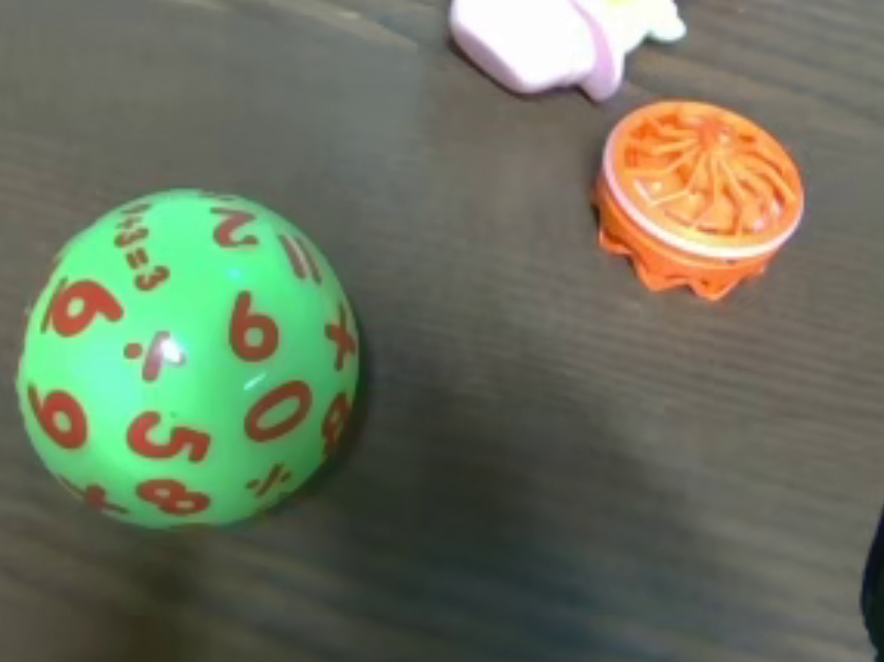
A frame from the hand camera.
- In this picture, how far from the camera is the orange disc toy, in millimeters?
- About 252 mm from the camera.
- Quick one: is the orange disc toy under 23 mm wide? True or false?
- false
